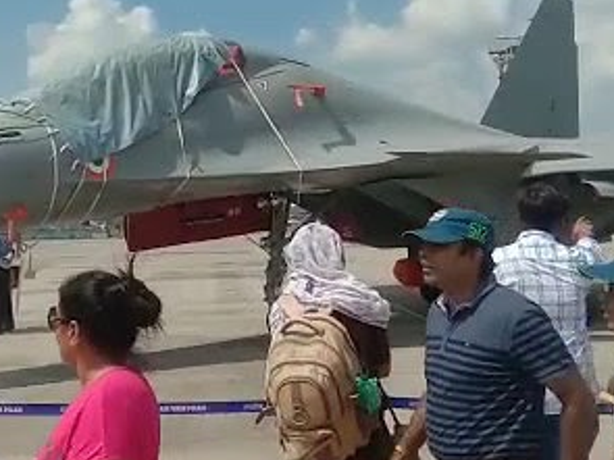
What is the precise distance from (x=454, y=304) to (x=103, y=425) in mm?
1406

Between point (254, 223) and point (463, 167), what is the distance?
8.61 feet

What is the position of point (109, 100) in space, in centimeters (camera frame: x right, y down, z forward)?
(-203, -132, 1095)

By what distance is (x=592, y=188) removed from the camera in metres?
13.7

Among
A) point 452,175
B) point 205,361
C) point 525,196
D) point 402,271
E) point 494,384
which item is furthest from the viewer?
point 452,175

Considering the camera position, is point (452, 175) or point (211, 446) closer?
point (211, 446)

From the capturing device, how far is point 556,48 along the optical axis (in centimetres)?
1924

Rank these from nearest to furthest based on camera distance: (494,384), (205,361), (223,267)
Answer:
(494,384) → (205,361) → (223,267)

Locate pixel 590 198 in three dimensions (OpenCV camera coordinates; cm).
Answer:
(345, -39, 1373)

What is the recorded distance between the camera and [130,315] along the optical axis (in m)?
2.78

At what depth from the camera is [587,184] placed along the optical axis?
1375 centimetres

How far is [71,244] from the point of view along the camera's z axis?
213 feet

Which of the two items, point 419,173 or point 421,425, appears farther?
point 419,173

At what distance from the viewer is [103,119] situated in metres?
10.8

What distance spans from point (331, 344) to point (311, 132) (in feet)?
29.3

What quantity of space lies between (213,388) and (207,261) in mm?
27722

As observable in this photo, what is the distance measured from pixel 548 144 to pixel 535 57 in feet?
17.0

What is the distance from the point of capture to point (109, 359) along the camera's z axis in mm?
2758

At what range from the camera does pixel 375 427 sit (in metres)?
3.96

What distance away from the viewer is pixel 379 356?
405cm

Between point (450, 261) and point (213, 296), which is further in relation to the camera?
point (213, 296)

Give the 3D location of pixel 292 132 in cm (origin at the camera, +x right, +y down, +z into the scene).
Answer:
(-17, -112, 1239)

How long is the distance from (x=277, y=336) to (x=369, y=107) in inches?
383
